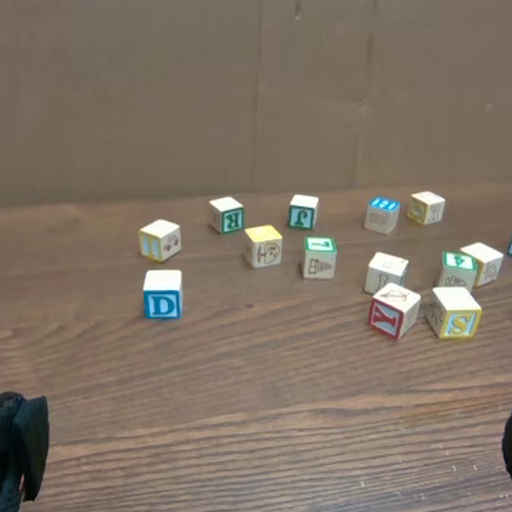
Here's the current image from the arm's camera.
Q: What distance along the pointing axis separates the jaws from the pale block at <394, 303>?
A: 9.6 inches
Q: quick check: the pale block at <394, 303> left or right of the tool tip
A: Right
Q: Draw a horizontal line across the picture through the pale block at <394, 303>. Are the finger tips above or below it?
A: Below
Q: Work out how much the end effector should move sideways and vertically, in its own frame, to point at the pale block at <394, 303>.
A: 4.3 inches to the right, 4.8 inches down
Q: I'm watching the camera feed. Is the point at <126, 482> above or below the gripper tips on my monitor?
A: Below
